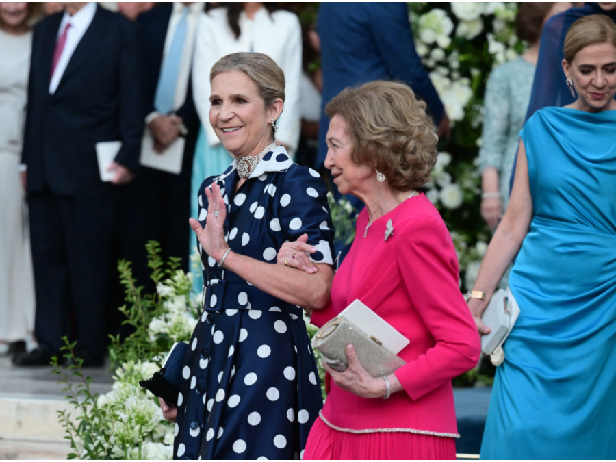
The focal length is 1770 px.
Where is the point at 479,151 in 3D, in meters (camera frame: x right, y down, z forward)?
(1.03, -0.48, 10.62)

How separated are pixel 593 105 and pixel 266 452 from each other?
2.39 m

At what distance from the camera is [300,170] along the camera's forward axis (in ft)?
16.4

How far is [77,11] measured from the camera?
1108 centimetres

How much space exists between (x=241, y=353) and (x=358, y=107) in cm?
79

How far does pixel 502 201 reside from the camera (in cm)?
991

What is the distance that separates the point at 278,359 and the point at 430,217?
2.57 feet

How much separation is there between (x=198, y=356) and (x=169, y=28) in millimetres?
6452

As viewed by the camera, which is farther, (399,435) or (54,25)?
(54,25)

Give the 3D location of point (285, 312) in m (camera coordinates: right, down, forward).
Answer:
(-0.06, 0.23, 4.95)

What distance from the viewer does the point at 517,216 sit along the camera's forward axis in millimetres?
6767

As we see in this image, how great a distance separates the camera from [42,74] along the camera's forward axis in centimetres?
1095

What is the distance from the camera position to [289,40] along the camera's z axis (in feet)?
34.1

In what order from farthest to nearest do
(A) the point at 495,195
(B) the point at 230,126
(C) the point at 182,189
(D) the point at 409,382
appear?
1. (C) the point at 182,189
2. (A) the point at 495,195
3. (B) the point at 230,126
4. (D) the point at 409,382

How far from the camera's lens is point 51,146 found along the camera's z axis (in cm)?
1081

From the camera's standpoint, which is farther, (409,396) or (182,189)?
(182,189)

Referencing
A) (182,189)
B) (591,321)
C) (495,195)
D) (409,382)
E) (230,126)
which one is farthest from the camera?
(182,189)

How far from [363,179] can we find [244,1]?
612 cm

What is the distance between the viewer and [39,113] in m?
11.0

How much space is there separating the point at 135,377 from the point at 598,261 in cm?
180

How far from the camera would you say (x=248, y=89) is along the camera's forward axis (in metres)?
5.04

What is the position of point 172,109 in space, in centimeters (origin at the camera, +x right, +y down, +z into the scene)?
(-85, -76, 1111)

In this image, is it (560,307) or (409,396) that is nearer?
(409,396)
